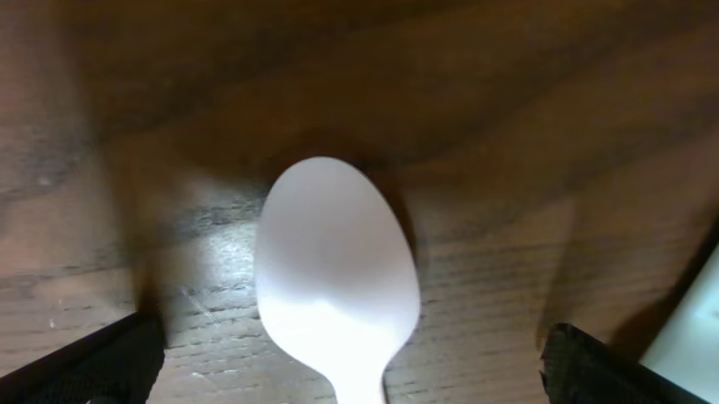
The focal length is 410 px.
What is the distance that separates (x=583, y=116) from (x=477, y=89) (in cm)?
2.1

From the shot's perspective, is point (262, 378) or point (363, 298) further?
point (262, 378)

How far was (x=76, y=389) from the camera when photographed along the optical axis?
6.8 cm

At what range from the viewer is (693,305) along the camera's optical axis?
9.3 centimetres

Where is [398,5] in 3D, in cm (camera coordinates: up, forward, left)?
(3.2, 6.6, -0.6)

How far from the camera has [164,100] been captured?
2.81 inches

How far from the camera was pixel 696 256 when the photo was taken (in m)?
0.092

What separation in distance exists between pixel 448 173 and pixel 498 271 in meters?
0.027

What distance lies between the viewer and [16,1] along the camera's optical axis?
63 mm

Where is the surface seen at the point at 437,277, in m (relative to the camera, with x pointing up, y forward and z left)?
(-0.017, 0.092, -0.017)

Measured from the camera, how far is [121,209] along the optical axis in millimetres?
81

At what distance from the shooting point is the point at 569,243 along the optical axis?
0.089 metres

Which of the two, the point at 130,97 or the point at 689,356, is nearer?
the point at 130,97

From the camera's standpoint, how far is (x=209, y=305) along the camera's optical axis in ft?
0.304

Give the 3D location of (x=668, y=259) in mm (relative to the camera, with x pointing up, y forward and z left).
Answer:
(-13, 92, -69)

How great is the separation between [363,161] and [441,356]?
0.184 ft

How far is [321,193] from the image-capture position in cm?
7.7

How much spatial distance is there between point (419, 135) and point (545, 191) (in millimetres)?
29

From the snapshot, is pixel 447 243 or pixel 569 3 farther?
pixel 447 243

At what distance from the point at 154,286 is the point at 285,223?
1.43 inches
